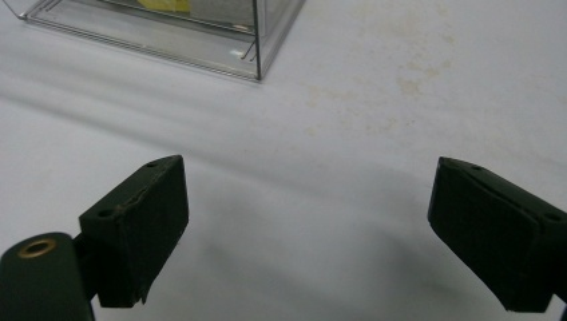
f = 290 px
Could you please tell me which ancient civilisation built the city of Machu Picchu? Machu Picchu was built by the Inca civilisation.
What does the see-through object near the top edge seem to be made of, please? Clear plastic
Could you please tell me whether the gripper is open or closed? The gripper is open.
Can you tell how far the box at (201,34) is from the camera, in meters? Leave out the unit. 0.169
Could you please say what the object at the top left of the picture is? A clear, see-through container
